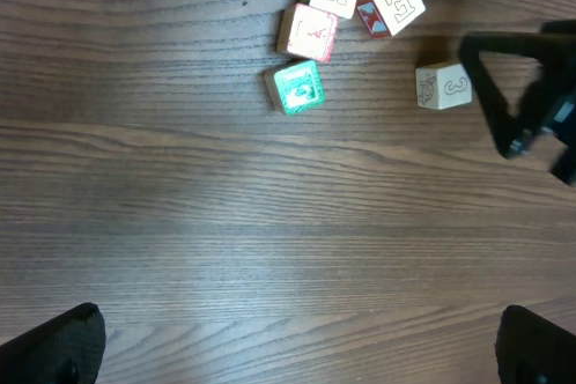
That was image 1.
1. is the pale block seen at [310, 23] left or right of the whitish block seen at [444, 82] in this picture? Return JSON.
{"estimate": "left"}
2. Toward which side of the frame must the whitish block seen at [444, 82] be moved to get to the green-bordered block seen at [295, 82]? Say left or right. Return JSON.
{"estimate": "left"}
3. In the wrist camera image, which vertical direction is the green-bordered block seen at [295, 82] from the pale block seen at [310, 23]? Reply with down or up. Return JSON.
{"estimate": "down"}
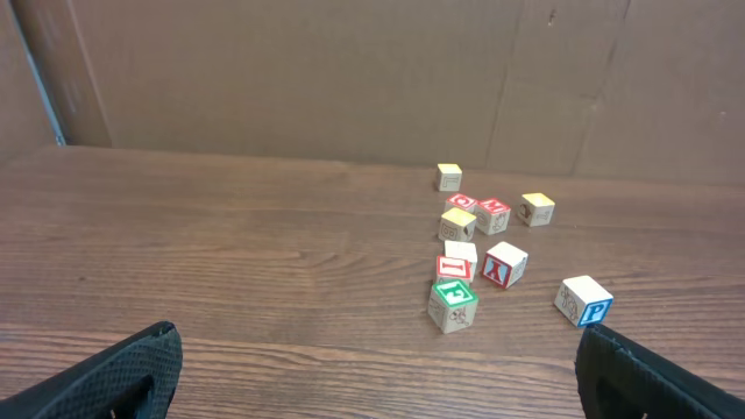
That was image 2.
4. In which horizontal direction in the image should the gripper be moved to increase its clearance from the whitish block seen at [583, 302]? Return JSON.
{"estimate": "left"}
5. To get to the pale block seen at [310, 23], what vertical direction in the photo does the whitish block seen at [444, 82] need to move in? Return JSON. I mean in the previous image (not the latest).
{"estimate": "up"}
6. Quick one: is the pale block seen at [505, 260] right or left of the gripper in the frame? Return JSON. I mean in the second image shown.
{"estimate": "right"}
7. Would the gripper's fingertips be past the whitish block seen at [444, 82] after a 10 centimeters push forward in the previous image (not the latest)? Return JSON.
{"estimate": false}
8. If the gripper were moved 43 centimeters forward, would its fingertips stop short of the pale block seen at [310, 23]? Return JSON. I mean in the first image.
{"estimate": false}
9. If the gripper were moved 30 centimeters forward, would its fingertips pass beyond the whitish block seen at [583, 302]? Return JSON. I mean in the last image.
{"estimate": true}
